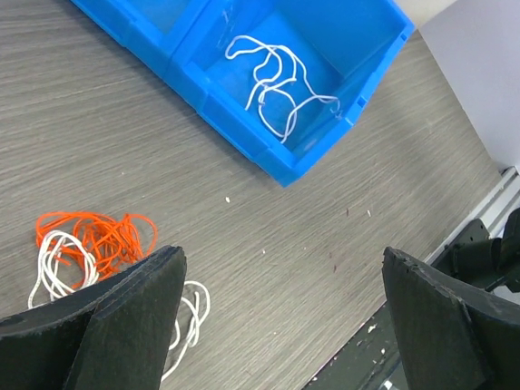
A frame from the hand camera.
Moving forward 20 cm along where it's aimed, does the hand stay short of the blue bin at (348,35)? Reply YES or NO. YES
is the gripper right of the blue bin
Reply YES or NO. NO
